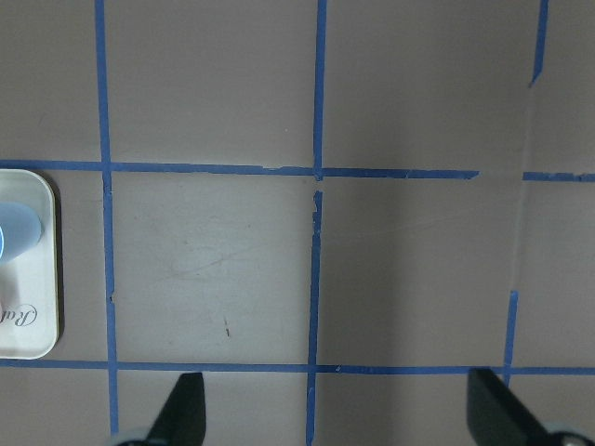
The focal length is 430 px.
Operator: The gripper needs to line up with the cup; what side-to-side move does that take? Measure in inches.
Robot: 12.1 inches to the left.
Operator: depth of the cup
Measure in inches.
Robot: 17.7 inches.
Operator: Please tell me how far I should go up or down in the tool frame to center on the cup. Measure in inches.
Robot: 1.1 inches up.
